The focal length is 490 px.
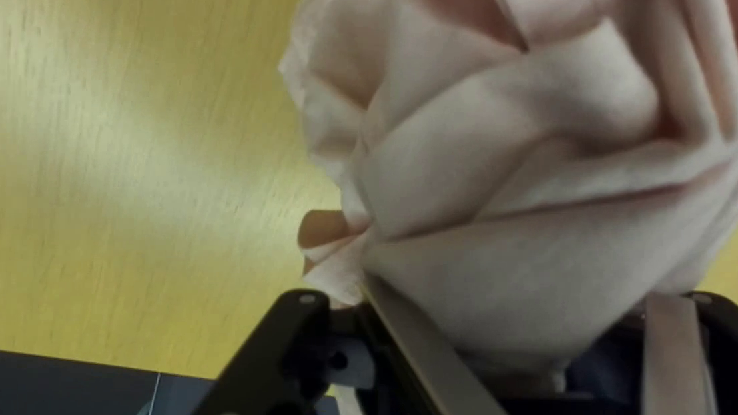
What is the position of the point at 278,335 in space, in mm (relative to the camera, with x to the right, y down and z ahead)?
(-20, 28, 107)

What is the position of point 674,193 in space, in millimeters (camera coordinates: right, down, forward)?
(67, -3, 108)

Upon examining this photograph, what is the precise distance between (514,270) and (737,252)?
0.41m

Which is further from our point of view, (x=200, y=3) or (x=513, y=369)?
(x=200, y=3)

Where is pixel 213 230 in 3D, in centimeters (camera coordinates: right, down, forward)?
(-10.8, 1.6, 34.1)

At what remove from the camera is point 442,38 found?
0.393 ft

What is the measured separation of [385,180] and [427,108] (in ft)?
0.07

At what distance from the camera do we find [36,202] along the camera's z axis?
0.31 metres

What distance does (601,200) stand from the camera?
110 millimetres

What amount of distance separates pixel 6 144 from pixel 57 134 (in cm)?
3.0

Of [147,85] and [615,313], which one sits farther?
[147,85]

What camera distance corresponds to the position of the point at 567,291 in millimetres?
110

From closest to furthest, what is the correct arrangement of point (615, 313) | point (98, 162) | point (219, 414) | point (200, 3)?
point (219, 414) < point (615, 313) < point (200, 3) < point (98, 162)

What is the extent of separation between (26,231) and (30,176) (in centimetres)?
4.5

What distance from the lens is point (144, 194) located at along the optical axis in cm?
31.8

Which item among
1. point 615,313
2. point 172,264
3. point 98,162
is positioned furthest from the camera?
point 172,264

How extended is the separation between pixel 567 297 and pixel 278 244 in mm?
268

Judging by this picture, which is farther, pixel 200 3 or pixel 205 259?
pixel 205 259

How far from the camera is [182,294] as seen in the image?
0.37m

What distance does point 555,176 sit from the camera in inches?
4.36

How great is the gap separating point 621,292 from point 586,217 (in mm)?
19

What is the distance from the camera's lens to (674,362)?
92mm

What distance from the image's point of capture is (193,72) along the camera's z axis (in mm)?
279
